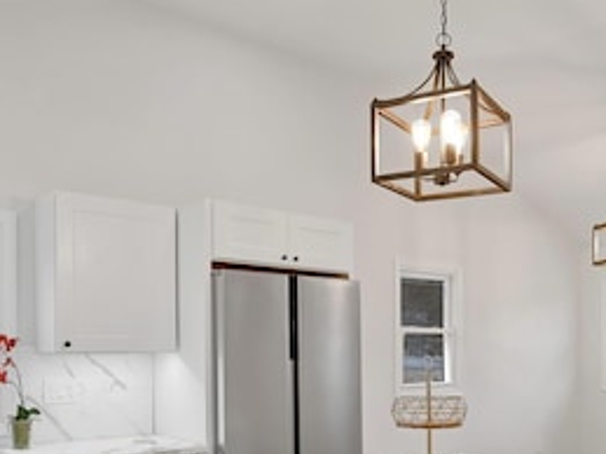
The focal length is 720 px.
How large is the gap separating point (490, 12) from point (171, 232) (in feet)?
6.90

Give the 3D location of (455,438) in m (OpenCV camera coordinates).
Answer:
(1.22, 1.70, 5.47)

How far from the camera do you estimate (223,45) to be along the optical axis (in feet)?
15.1

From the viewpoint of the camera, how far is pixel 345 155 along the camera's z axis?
5.12 metres

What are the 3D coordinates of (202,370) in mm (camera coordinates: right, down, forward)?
(-509, 751, 3677)

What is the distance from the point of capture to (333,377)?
157 inches

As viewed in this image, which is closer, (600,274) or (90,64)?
(90,64)

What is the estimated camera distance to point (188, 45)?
4455 millimetres

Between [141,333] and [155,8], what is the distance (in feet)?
5.99

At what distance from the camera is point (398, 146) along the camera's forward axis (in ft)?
15.2

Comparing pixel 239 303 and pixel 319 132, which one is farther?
pixel 319 132

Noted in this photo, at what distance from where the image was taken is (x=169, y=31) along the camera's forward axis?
4387 millimetres

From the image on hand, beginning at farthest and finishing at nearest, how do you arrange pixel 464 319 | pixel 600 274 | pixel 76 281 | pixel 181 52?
pixel 600 274
pixel 464 319
pixel 181 52
pixel 76 281

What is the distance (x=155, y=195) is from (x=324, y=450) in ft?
5.68

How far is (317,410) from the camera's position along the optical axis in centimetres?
391

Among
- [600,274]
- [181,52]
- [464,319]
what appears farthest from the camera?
[600,274]

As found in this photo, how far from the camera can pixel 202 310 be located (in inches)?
147

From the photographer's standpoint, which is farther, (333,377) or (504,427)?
(504,427)

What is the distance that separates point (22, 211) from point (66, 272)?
475mm

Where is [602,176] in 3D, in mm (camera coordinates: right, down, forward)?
(2428, -389, 5754)

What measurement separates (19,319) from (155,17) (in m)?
1.82

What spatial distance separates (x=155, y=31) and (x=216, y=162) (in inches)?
30.1

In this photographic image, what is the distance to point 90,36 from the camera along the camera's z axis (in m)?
4.12
